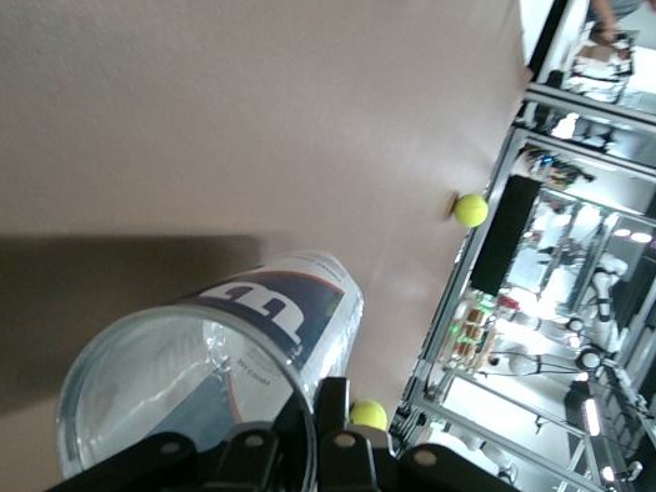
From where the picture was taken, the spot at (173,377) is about 8 inches away.
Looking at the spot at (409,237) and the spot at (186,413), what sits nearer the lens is the spot at (186,413).
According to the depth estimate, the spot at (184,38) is 8 inches from the camera.
